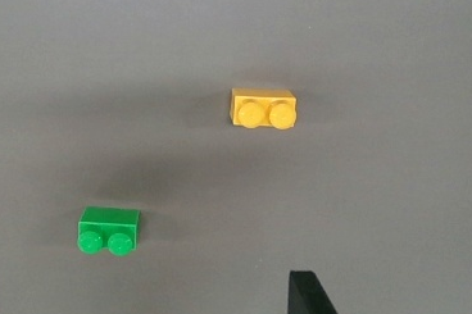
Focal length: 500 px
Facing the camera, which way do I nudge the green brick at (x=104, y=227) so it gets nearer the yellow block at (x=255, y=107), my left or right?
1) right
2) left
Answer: 2) left
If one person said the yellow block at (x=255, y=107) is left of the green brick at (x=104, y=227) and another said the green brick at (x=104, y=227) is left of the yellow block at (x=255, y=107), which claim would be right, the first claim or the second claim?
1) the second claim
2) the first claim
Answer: 1) the second claim
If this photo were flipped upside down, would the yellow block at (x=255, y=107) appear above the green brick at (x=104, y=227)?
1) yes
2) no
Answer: 2) no
